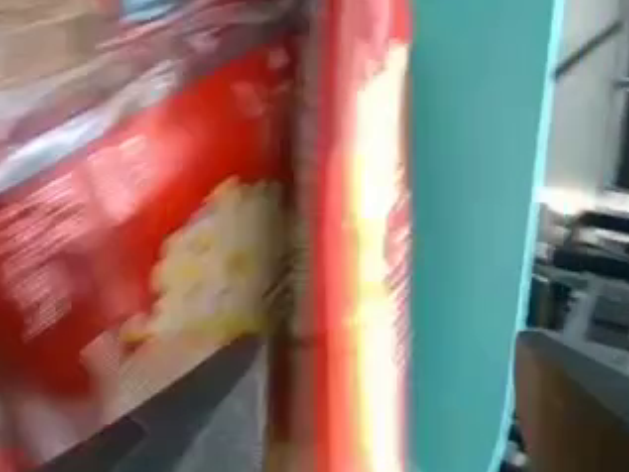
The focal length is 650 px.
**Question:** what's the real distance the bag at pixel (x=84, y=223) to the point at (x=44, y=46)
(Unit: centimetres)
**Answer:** 2.9 centimetres

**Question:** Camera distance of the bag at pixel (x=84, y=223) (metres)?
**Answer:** 0.111 metres

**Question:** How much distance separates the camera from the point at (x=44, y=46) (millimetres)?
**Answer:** 101 millimetres

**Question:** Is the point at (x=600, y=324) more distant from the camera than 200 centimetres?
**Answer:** yes

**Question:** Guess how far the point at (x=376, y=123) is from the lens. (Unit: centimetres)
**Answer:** 12.7 centimetres

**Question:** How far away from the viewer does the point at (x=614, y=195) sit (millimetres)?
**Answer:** 4290 millimetres

